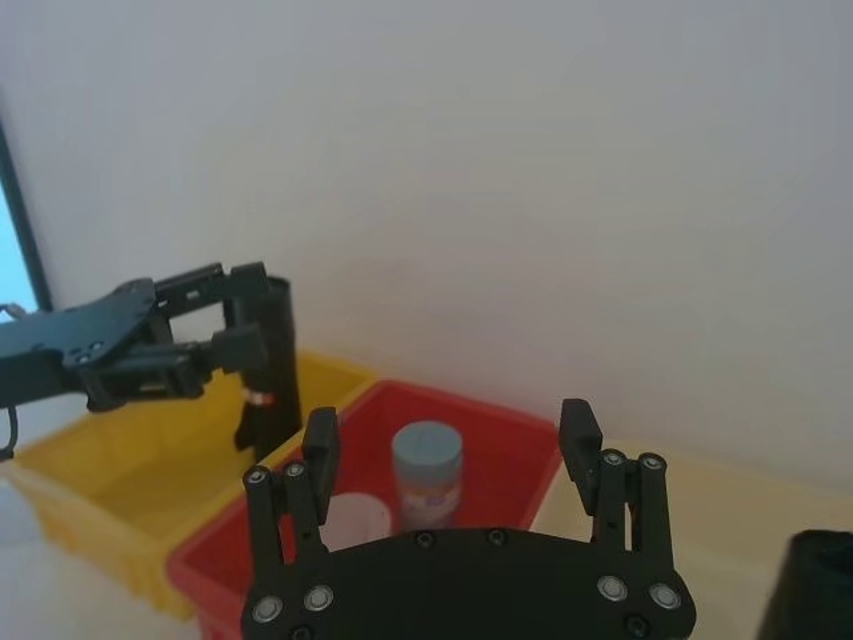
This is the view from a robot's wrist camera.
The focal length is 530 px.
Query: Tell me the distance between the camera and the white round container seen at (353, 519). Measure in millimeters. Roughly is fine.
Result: 302 mm.
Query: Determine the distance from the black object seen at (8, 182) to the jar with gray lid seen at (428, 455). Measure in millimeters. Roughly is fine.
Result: 727 mm.
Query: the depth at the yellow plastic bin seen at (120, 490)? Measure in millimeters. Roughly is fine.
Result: 433 mm.
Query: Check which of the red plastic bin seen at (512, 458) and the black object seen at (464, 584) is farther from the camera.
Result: The red plastic bin.
